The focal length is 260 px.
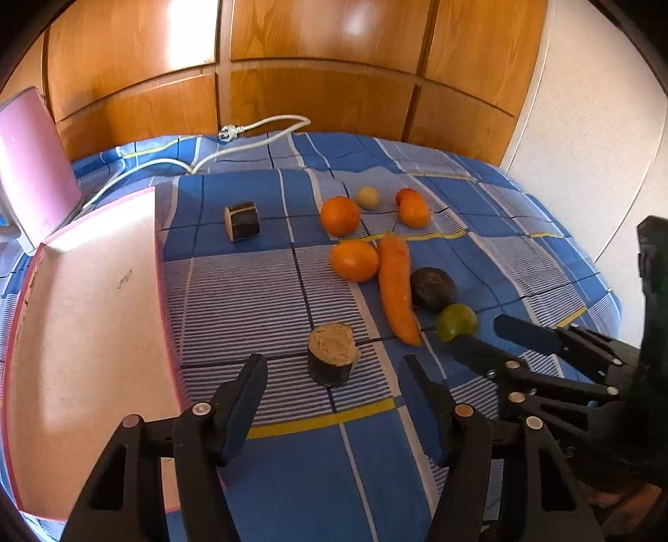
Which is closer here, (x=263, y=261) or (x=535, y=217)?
(x=263, y=261)

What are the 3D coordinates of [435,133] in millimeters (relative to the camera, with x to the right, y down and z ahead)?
(248, -375, 492)

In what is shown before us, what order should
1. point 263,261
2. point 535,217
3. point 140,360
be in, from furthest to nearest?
point 535,217
point 263,261
point 140,360

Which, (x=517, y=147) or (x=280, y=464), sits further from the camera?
(x=517, y=147)

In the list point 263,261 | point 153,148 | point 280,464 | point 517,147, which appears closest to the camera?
point 280,464

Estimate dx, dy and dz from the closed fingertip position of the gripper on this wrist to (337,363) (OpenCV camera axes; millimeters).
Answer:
(4, 5, 4)

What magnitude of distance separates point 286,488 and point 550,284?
366 mm

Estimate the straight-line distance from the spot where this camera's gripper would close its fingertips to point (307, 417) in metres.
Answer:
0.04

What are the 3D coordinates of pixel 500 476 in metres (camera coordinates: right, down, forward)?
(0.114, 0.126, 0.110)

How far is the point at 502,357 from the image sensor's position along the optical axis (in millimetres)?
109

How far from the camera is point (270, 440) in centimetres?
12.3

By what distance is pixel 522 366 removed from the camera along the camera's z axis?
0.317 feet

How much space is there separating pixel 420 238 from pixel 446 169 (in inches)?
10.54

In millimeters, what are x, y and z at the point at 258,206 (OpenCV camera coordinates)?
(-79, -91, 260)

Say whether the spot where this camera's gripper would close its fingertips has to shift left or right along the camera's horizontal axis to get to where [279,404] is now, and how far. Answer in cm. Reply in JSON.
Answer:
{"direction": "left", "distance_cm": 3.0}

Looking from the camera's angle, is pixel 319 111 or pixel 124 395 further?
pixel 319 111

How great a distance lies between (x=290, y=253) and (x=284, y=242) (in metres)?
0.02

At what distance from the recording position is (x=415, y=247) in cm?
25.2

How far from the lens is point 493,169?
509 mm

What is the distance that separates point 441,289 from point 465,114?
565 mm

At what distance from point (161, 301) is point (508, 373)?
0.650 feet

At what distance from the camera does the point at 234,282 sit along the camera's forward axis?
19.4cm

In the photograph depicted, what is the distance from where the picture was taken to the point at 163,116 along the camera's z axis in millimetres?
307

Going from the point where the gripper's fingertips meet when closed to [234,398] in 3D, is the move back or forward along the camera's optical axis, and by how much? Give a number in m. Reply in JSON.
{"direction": "back", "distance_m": 0.054}

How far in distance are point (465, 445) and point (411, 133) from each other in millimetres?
603

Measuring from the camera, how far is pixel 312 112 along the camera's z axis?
0.40 metres

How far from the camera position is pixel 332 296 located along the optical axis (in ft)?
0.65
